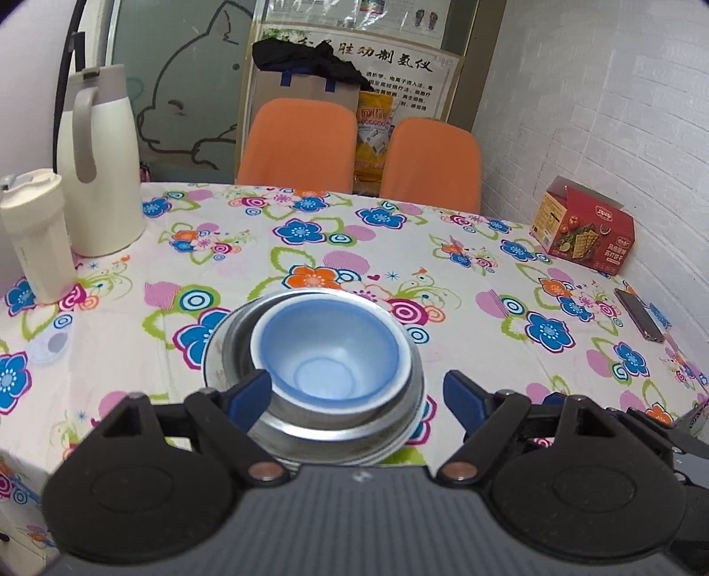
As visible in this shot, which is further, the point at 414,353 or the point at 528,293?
the point at 528,293

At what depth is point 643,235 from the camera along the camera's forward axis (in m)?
0.58

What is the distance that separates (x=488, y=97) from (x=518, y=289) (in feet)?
4.02

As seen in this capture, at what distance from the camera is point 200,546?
0.118ft

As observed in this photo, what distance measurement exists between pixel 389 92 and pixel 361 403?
147.2 cm

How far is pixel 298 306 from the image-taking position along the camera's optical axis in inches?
10.33

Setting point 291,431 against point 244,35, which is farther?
point 244,35

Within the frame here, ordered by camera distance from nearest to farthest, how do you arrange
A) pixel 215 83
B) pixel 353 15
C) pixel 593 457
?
pixel 593 457 < pixel 353 15 < pixel 215 83

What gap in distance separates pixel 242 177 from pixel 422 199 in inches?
23.66

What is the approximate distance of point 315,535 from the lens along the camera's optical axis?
0.140ft

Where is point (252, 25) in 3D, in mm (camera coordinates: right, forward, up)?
(-489, 1004, 1160)

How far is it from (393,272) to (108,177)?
407mm

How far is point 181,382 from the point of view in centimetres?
24.6

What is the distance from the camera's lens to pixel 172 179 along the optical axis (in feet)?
4.63

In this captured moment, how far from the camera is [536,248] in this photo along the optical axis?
2.122ft

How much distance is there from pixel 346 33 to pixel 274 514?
1.57 metres

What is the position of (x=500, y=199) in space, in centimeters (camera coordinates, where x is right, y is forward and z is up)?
(53.5, 120.3, 37.9)

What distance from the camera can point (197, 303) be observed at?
1.071 feet

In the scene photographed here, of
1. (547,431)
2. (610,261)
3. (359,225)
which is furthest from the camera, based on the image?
(610,261)

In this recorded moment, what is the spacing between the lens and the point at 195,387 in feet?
0.81

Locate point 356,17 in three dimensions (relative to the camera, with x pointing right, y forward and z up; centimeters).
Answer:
(-4.0, 104.6, 119.0)

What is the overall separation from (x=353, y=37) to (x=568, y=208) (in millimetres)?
1172

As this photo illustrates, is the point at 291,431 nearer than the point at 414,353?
Yes
